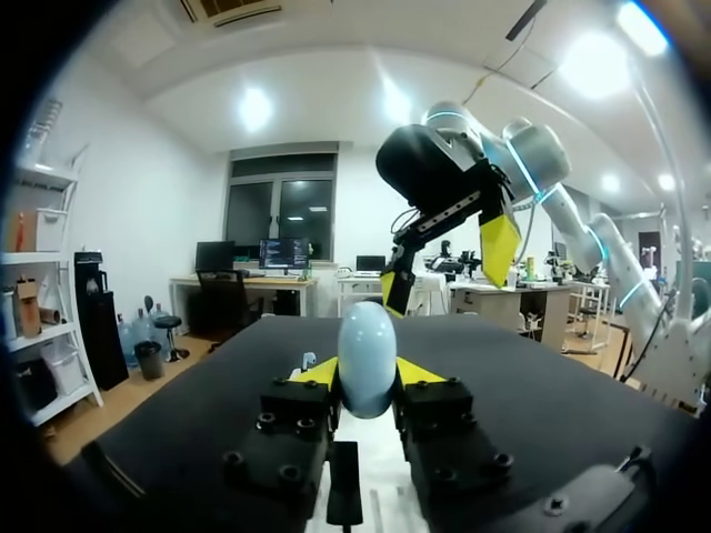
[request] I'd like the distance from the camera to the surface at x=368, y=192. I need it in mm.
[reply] Roughly 2809 mm.
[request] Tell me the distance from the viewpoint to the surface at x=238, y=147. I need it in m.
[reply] Looks like 2.452 m.
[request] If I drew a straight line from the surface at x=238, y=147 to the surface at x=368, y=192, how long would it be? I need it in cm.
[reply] 188.7 cm or so.
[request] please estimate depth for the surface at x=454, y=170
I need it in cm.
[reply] Maybe 18.4 cm.
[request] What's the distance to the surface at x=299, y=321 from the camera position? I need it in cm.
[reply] 63.7 cm, roughly.
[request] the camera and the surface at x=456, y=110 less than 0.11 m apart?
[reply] no
